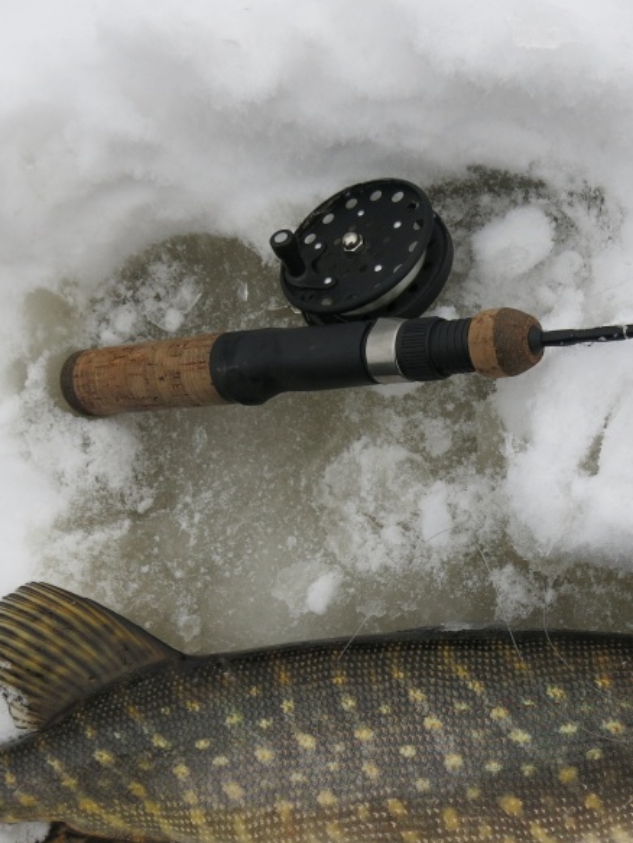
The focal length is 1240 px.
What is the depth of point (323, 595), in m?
0.636
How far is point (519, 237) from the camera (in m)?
0.618
